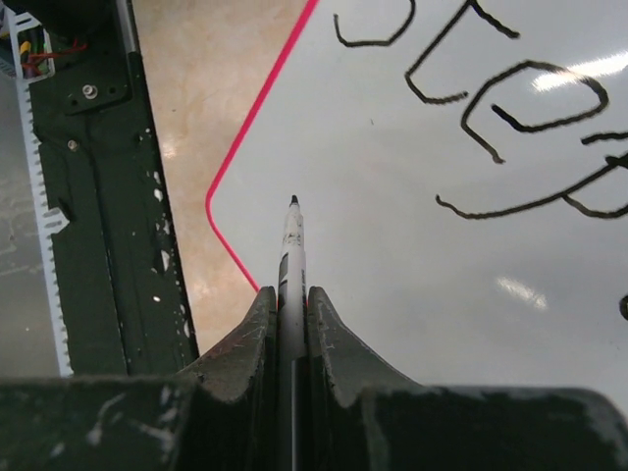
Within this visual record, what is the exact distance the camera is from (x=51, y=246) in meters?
0.391

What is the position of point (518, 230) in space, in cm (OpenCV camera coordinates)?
(9.1, -0.2, 18.8)

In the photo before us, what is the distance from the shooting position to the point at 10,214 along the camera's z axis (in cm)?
40.0

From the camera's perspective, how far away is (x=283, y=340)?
3.66 inches

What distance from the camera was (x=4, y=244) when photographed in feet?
1.303

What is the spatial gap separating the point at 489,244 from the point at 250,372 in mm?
157

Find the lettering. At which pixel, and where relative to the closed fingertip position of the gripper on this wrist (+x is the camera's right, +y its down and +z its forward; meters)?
(530, 128), offset (0.093, -0.065, 0.023)

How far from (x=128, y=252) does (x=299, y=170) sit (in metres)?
0.207

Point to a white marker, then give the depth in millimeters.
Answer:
(292,245), 158 millimeters

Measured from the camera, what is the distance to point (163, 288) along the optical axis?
1.242ft

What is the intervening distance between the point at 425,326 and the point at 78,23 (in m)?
0.402

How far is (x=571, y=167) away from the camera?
0.166 meters

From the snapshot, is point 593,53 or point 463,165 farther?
point 463,165

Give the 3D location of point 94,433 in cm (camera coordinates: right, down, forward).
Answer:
(-1.6, 1.5, 3.1)

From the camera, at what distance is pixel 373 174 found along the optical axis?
231 millimetres

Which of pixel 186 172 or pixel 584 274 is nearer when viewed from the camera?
pixel 584 274

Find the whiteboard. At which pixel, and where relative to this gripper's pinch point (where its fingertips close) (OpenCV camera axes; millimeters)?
[442,294], offset (74, 10, 79)

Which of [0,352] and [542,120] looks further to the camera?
[0,352]

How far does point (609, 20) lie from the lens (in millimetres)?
144

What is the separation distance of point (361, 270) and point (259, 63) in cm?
23.7
